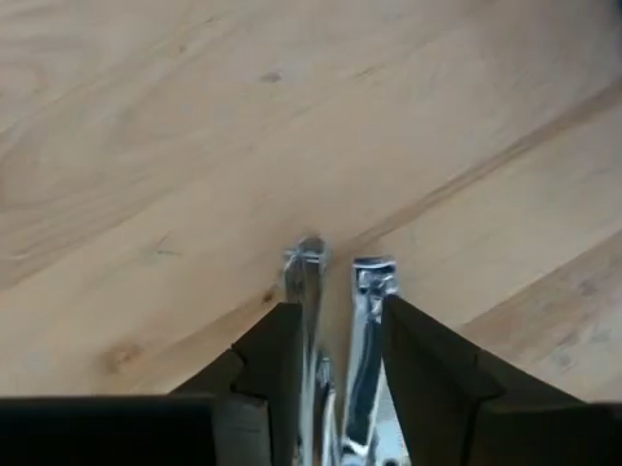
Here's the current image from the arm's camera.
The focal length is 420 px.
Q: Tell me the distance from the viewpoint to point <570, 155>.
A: I'd say 154mm.
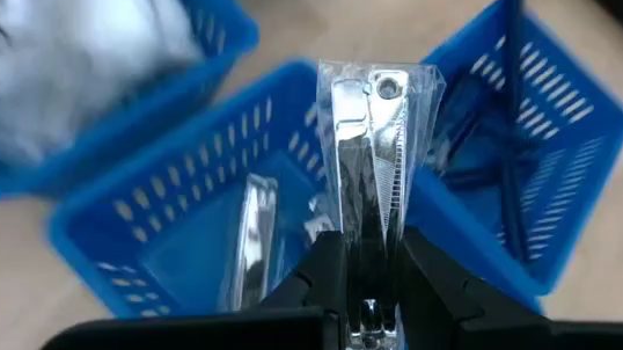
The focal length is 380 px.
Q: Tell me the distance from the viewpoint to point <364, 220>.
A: I'd say 94mm.
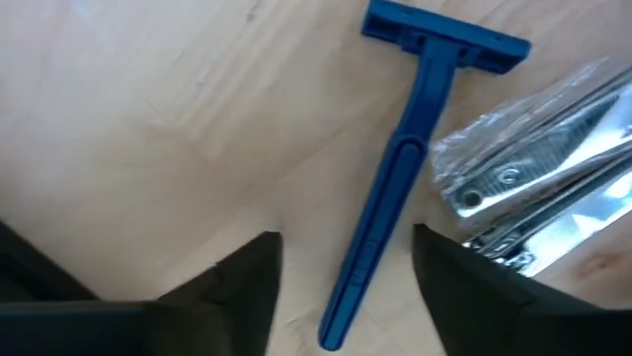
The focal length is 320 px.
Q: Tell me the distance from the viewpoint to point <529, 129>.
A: I'd say 81mm.
